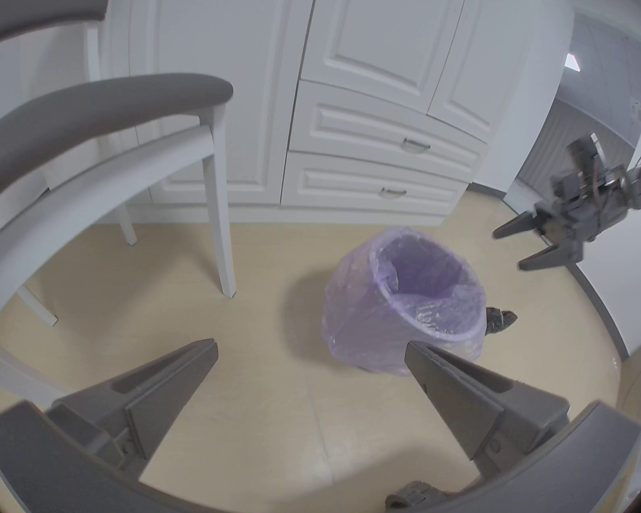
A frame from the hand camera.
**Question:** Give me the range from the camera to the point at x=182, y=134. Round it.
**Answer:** 18 cm.

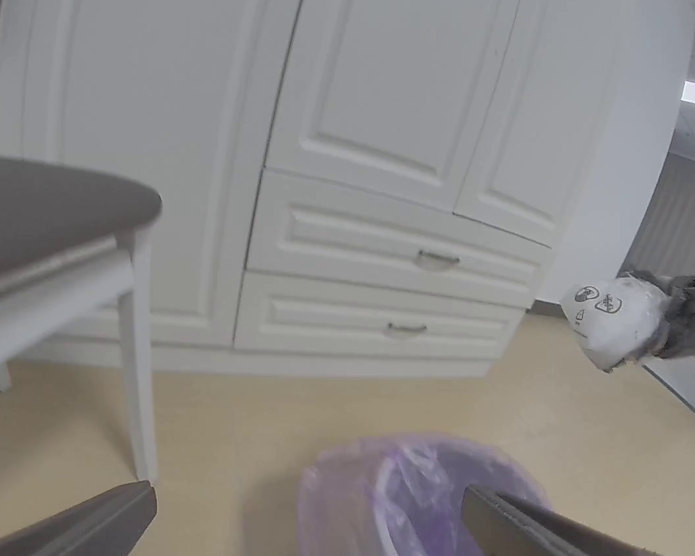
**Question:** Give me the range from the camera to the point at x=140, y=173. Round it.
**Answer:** 48 cm.

